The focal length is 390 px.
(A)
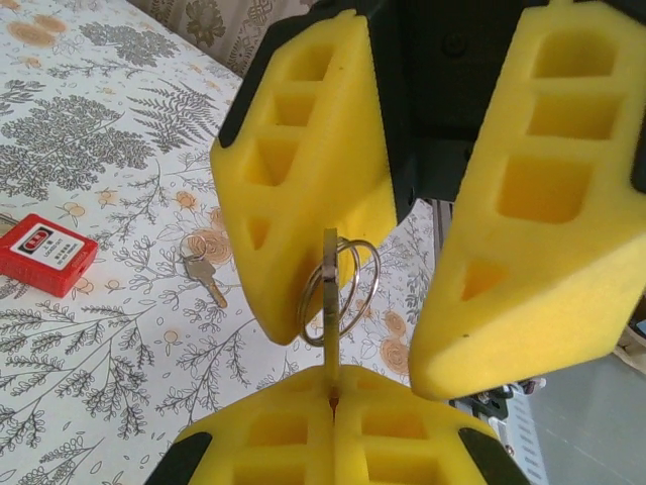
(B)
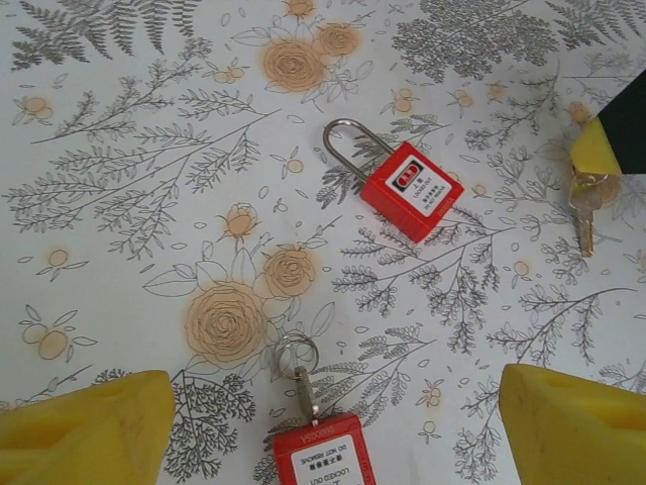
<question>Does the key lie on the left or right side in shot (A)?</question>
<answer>Left.</answer>
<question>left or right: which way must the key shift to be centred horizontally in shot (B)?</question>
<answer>Left.</answer>
